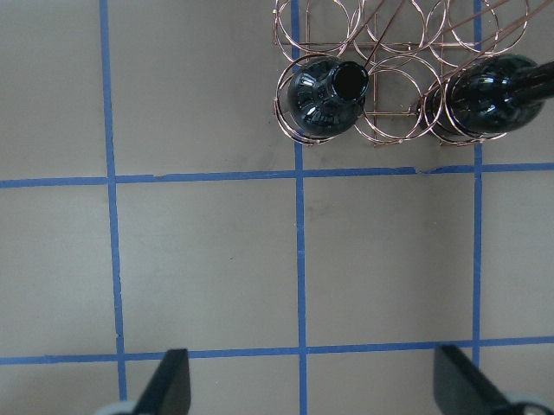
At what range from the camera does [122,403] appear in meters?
0.55

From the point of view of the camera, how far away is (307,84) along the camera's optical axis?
1.158 ft

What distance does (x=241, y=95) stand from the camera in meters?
0.52

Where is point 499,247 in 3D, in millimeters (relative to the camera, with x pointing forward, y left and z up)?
(541, -296, -54)

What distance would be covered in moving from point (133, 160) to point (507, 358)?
57.1 cm

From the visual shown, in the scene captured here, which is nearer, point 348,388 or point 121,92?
point 121,92

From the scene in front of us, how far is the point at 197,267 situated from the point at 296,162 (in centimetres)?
19.1

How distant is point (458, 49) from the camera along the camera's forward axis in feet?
1.71

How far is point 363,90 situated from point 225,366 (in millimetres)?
421

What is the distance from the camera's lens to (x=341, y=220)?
20.99 inches

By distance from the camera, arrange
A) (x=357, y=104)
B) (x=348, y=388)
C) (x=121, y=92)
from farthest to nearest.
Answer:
(x=348, y=388), (x=121, y=92), (x=357, y=104)

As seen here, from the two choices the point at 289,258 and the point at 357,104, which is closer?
the point at 357,104

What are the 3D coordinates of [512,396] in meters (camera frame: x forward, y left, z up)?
(0.555, -0.325, -0.263)

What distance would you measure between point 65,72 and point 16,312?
0.32 meters

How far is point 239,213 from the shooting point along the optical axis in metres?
0.53

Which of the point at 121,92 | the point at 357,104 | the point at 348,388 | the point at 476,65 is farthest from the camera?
the point at 348,388

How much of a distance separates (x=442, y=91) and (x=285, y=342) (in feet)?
1.20

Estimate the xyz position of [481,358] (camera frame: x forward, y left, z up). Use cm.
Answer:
(55.1, -27.9, -20.7)

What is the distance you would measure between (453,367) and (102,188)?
1.617 ft

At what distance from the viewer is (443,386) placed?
0.14 m

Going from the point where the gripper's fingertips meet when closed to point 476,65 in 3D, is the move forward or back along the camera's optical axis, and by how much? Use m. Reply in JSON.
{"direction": "forward", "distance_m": 0.229}

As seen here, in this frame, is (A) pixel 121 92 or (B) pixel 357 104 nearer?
(B) pixel 357 104

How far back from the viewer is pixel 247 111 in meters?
0.52

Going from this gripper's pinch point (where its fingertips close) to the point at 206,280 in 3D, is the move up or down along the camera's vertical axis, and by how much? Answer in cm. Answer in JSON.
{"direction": "down", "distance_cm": 4.0}

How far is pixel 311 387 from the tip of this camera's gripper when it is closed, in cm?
43.4

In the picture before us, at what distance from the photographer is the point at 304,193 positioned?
1.737 feet

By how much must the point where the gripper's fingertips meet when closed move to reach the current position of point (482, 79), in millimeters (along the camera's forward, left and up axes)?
(208, -175, 175)
